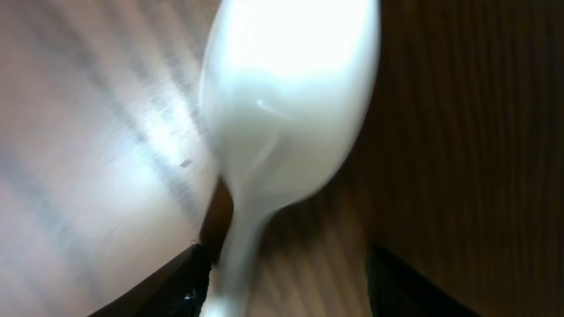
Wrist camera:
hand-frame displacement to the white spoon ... 0.3 cm to the right / 6.5 cm up / 0.1 cm forward
